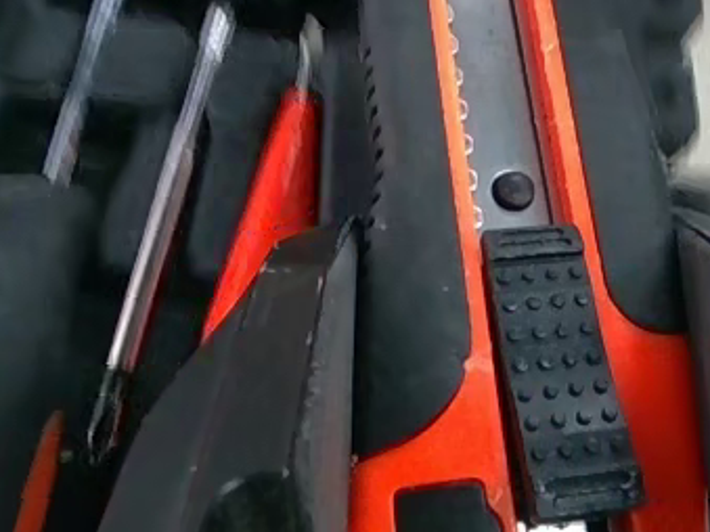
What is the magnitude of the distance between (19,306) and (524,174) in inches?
3.31

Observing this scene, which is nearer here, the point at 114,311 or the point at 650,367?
the point at 650,367

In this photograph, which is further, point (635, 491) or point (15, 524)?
point (15, 524)

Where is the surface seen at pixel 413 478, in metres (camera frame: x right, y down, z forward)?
(0.006, 0.022, 0.086)

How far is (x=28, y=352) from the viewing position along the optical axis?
5.38 inches

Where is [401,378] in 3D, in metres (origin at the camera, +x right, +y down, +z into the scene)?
(0.005, 0.012, 0.090)

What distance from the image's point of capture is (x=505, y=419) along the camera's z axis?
0.090 meters

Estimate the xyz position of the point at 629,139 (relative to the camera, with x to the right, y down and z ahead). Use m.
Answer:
(0.035, -0.016, 0.103)

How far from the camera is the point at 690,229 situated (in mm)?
93

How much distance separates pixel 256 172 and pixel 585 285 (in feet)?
0.249

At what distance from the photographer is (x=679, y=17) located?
15.5 cm

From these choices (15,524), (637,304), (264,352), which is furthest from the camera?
(15,524)

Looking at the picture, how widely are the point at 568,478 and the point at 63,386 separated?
0.089 metres

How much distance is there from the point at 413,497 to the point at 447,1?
0.230ft

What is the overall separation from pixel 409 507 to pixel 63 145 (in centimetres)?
10.2

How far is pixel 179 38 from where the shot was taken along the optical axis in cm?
16.0

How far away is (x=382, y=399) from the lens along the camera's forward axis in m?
0.089

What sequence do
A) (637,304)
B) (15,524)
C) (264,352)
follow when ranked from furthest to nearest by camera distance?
(15,524)
(637,304)
(264,352)

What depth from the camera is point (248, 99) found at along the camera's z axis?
15.5 centimetres

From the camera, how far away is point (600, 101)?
0.346 feet

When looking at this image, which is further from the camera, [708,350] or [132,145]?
[132,145]

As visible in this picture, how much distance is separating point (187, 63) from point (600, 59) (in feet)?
0.273

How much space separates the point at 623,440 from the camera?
0.085 metres
